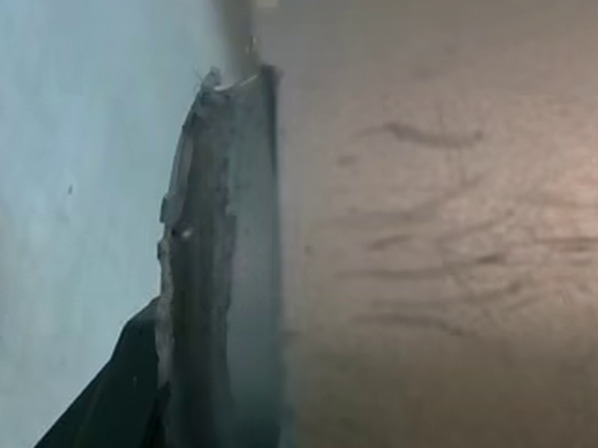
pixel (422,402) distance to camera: 0.06 m
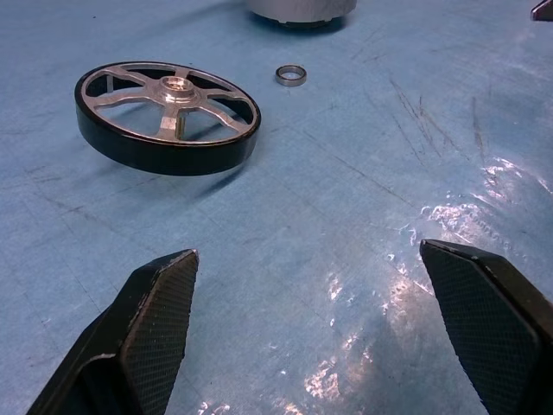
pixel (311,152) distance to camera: 0.18 m
